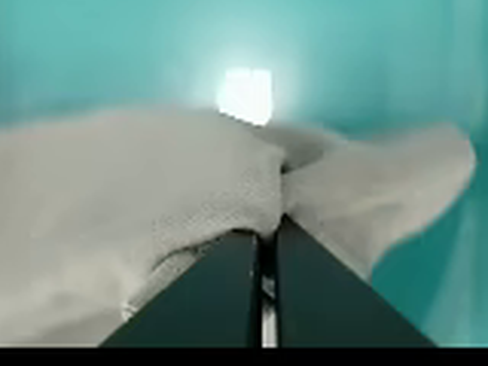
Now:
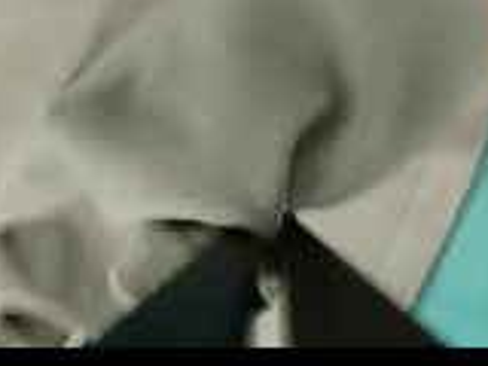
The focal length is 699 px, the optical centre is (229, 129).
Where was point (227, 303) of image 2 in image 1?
on the gripper
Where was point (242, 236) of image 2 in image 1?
on the gripper
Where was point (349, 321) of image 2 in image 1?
on the gripper
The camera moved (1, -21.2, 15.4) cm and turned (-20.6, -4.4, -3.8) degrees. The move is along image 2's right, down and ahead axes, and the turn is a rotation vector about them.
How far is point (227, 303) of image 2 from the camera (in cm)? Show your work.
Match in image 1: it moves with the camera, so can't triangulate
Depth ≈ 12.0 cm
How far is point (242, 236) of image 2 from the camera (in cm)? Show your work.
Match in image 1: it moves with the camera, so can't triangulate
Depth ≈ 15.0 cm
